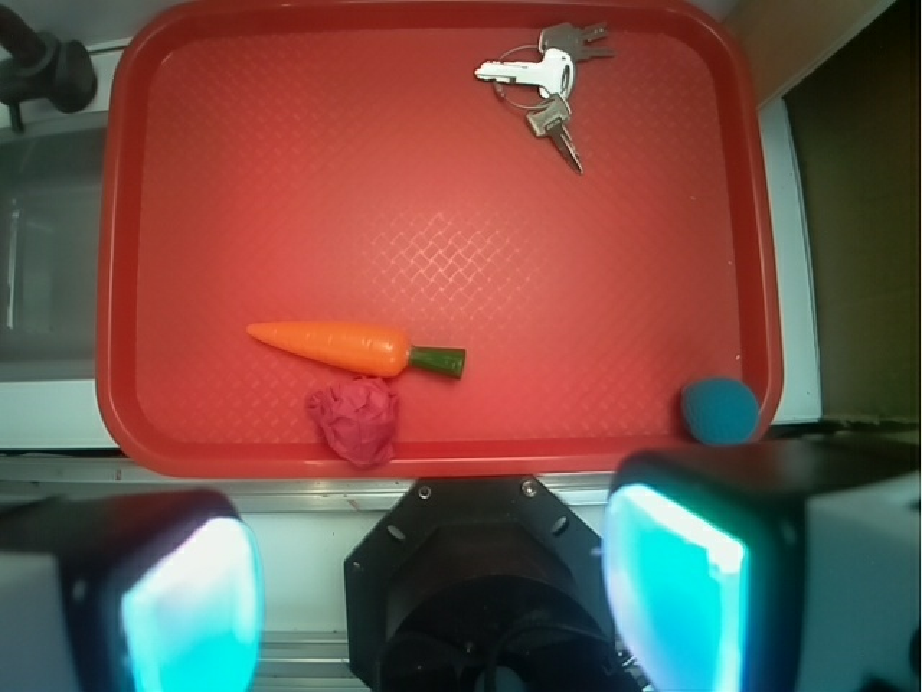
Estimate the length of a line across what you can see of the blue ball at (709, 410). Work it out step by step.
Actual size ≈ 4.2 cm
Opposite edges: (682, 410), (759, 410)
Size in pixels = 759 - 682 = 77 px
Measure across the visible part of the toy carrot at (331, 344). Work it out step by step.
Actual size ≈ 12.7 cm
Opposite edges: (246, 330), (464, 366)
Size in pixels = sqrt((464 - 246)^2 + (366 - 330)^2) = 221 px
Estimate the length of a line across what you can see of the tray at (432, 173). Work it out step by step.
Actual size ≈ 41.0 cm
Opposite edges: (101, 239), (771, 239)
Size in pixels = 771 - 101 = 670 px
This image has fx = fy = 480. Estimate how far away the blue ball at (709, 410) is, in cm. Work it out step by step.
Distance from the camera = focal length * actual size / size in pixels = 480 * 4.2 / 77 = 26.2 cm
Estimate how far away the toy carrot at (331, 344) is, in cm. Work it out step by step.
Distance from the camera = focal length * actual size / size in pixels = 480 * 12.7 / 221 = 27.6 cm
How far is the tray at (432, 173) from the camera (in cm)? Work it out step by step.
Distance from the camera = focal length * actual size / size in pixels = 480 * 41.0 / 670 = 29.4 cm
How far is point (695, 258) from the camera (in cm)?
29.4
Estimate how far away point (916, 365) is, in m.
0.236
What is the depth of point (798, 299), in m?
0.303
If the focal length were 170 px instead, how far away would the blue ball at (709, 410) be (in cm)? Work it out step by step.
Distance from the camera = focal length * actual size / size in pixels = 170 * 4.2 / 77 = 9.3 cm
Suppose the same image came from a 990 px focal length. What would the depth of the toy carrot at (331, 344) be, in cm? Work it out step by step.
Distance from the camera = focal length * actual size / size in pixels = 990 * 12.7 / 221 = 56.9 cm
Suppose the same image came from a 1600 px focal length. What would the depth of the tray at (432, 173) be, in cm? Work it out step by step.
Distance from the camera = focal length * actual size / size in pixels = 1600 * 41.0 / 670 = 97.9 cm
